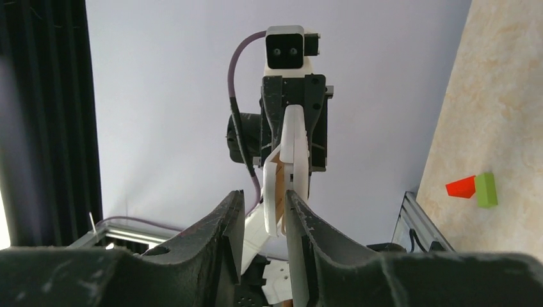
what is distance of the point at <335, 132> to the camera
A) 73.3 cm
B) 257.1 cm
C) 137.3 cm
A
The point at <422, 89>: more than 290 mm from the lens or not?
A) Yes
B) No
A
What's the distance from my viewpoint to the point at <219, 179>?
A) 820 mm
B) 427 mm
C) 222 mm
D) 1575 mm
A
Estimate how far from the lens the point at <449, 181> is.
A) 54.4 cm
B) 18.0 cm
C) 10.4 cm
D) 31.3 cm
A
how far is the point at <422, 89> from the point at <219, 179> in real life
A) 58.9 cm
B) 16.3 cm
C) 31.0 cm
A
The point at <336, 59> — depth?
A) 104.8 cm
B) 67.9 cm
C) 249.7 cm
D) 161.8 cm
B
